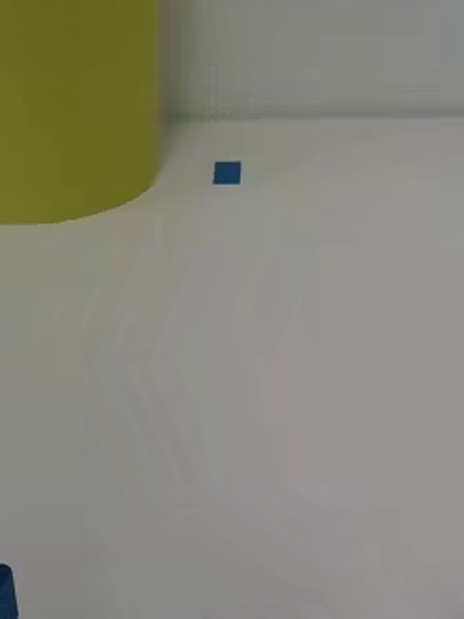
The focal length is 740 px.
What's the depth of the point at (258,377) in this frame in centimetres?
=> 34.3 cm
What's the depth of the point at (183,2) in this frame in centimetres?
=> 56.7 cm
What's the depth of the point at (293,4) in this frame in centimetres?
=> 56.6 cm
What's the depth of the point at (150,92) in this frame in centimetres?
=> 48.4 cm
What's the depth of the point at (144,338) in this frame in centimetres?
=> 37.2 cm
